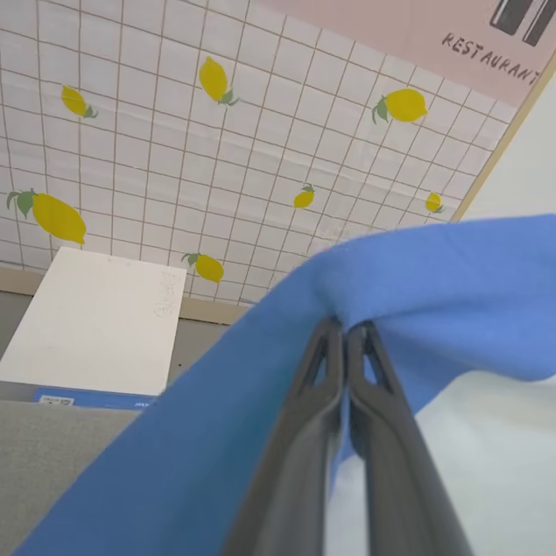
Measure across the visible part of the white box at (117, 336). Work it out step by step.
Actual size ≈ 21.6 cm
Endpoints: (22, 317), (172, 347)
Size in the image = √((172 - 22)² + (347 - 317)²) = 153 px
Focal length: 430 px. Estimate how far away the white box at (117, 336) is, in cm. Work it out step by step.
Distance = focal length · actual size / size in the image = 430 · 21.6 / 153 = 60.7 cm
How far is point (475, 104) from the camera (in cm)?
65.4
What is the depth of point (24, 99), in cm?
57.1
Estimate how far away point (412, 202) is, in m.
0.76
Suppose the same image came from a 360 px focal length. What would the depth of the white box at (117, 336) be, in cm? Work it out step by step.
Distance = focal length · actual size / size in the image = 360 · 21.6 / 153 = 50.8 cm
